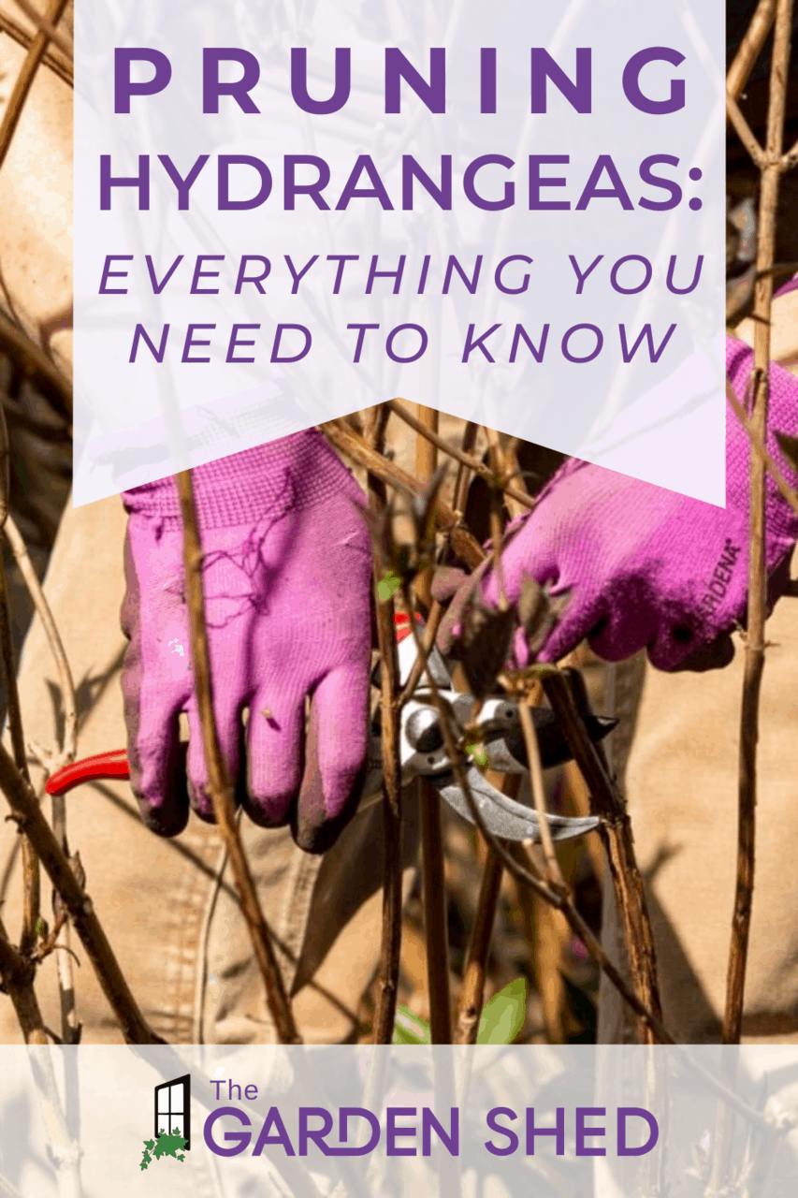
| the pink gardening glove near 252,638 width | 3 in |
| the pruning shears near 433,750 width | 2 in |
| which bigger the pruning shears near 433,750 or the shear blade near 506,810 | The pruning shears |
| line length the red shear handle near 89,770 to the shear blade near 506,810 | 6 in |
